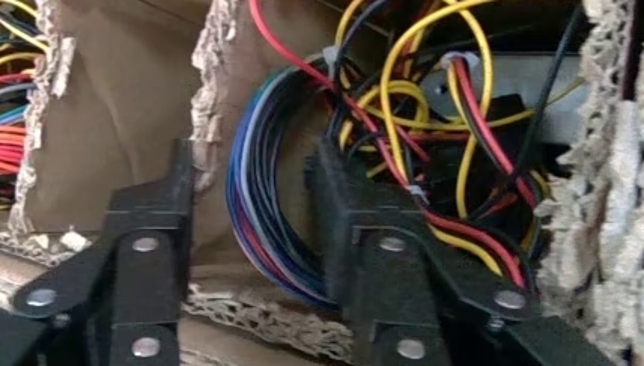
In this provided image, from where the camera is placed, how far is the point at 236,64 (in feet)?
0.575

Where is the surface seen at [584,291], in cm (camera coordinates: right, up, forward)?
(4.7, -2.0, 13.0)

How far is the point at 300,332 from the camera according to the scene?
158 millimetres

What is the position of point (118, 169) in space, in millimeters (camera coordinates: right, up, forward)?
(-74, 5, 229)

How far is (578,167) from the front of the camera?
132 mm

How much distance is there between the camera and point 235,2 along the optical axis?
171 millimetres

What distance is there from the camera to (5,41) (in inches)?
9.46

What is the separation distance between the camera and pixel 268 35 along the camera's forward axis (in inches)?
7.14

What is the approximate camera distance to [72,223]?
0.706 feet

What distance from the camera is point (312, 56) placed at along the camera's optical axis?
19.6 cm

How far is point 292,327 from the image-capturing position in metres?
0.158
